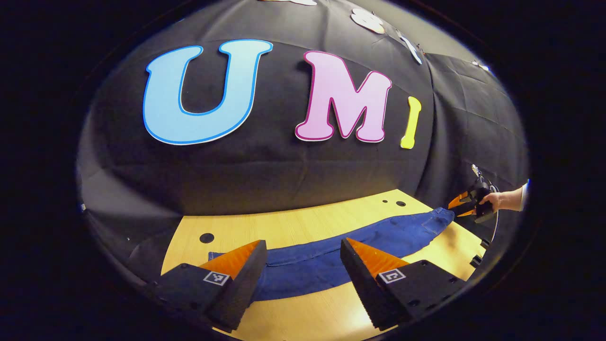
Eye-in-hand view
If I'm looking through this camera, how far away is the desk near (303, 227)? ~0.487m.
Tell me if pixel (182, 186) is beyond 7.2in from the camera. Yes.
